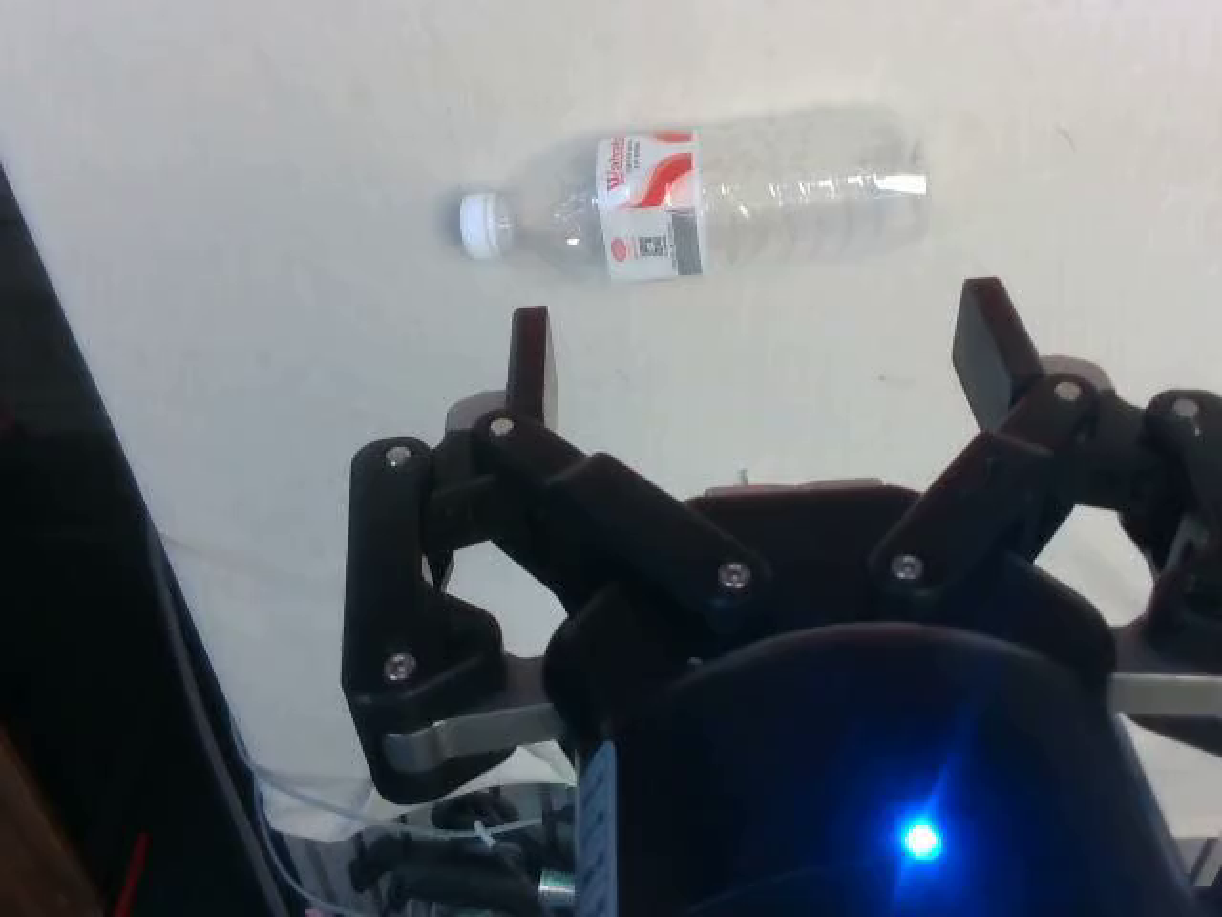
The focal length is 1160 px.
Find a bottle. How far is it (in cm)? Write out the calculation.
Pixel: (825, 182)
Opposite edges: (461, 231), (925, 172)
Span in the image = sqrt((925 - 461)^2 + (231 - 172)^2) = 468 px
True span: about 22.4 cm
Distance = focal length * true span / span in the image = 1160 * 22.4 / 468 = 55.5 cm
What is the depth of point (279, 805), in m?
0.927
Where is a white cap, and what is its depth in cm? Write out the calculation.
Pixel: (485, 224)
Opposite edges: (485, 191), (485, 258)
Span in the image = 258 - 191 = 67 px
True span: about 3.2 cm
Distance = focal length * true span / span in the image = 1160 * 3.2 / 67 = 55.4 cm
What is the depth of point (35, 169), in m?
0.589
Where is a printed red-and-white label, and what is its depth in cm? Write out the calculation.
Pixel: (646, 172)
Opposite edges: (645, 135), (653, 278)
Span in the image = sqrt((653 - 645)^2 + (278 - 135)^2) = 143 px
True span: about 6.7 cm
Distance = focal length * true span / span in the image = 1160 * 6.7 / 143 = 54.3 cm
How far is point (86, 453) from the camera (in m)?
1.691
